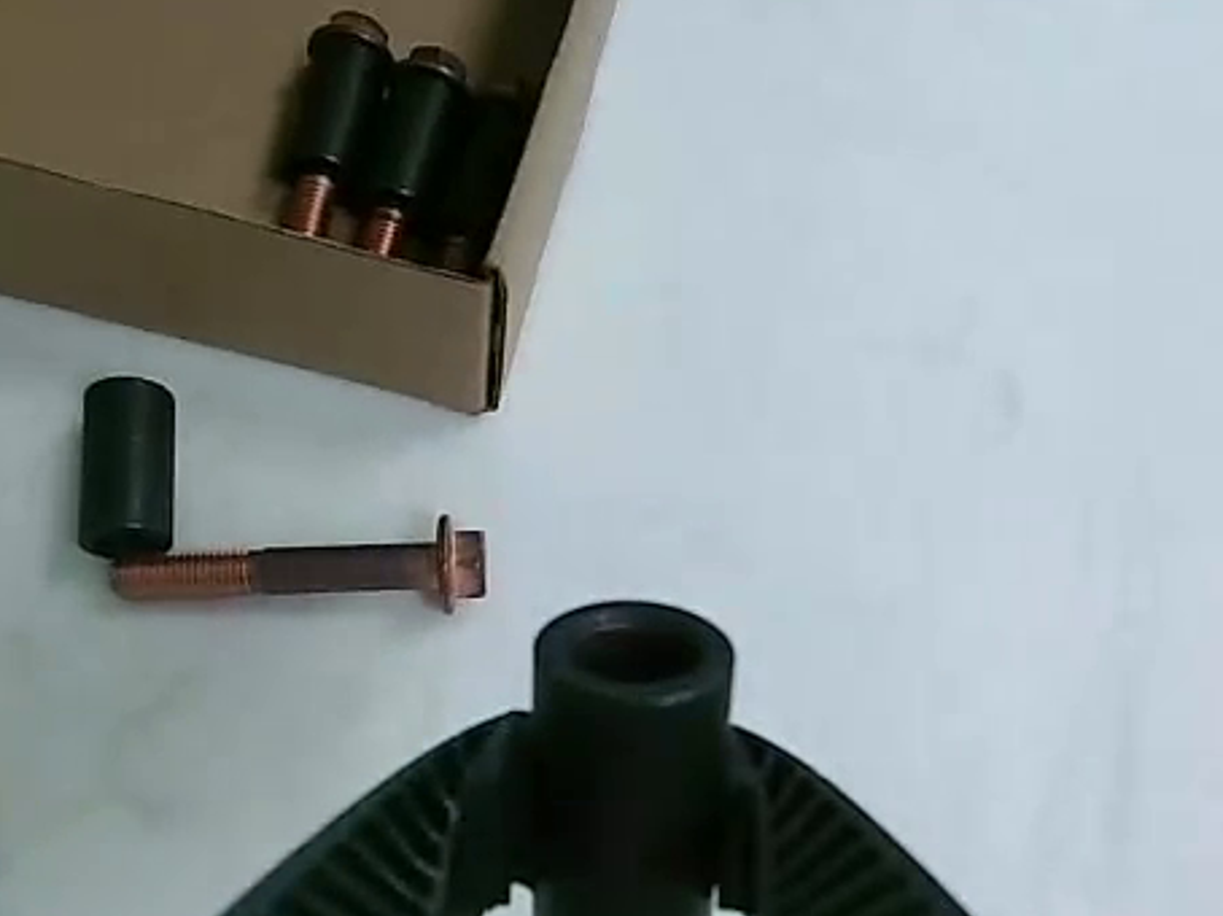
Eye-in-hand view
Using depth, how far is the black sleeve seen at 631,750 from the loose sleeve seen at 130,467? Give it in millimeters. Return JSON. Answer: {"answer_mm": 160}
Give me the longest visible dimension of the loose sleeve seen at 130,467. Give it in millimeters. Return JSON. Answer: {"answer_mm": 37}
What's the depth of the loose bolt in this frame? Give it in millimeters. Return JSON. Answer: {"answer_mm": 243}
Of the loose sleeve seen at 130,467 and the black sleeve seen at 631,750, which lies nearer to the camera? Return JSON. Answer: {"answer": "black sleeve"}
